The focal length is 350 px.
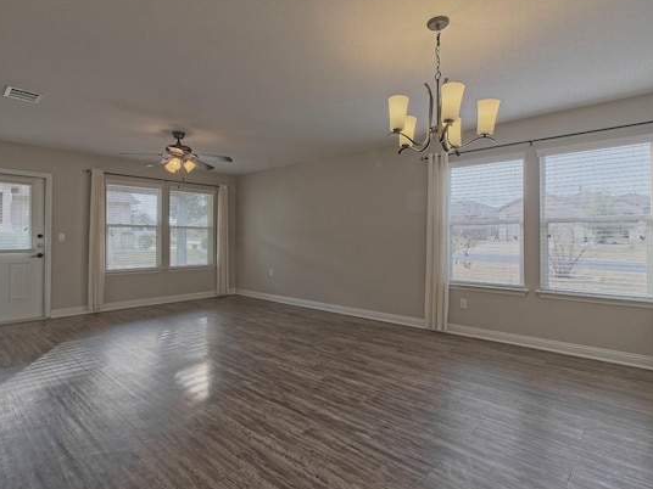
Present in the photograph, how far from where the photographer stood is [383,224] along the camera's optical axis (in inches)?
217

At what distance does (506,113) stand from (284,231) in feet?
14.2

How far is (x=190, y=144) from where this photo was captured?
17.5 feet

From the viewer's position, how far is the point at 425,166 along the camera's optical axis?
198 inches

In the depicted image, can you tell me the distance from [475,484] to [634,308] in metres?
2.96

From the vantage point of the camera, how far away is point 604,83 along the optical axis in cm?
325

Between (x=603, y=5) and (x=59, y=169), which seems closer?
(x=603, y=5)

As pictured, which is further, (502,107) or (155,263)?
(155,263)

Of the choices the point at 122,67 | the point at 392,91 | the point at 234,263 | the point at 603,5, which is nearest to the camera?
the point at 603,5

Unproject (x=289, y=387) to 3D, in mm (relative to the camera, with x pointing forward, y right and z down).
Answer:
(3017, -317, 1216)

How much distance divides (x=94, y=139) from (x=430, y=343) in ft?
17.5

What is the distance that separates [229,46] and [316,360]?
295cm

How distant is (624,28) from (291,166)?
520 centimetres

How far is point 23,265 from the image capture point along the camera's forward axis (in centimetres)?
528

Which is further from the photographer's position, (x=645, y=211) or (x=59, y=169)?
(x=59, y=169)

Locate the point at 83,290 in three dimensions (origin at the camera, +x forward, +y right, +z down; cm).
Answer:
(583, -402, 75)

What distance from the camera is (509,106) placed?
3.79m

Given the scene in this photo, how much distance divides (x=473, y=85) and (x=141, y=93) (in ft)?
10.3

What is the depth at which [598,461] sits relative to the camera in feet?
6.68

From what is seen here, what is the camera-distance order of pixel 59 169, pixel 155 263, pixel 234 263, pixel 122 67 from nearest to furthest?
pixel 122 67 → pixel 59 169 → pixel 155 263 → pixel 234 263

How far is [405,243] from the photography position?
5263 millimetres

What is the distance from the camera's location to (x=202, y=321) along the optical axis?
5271 millimetres

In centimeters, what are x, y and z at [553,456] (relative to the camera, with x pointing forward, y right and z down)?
(208, 132, 124)
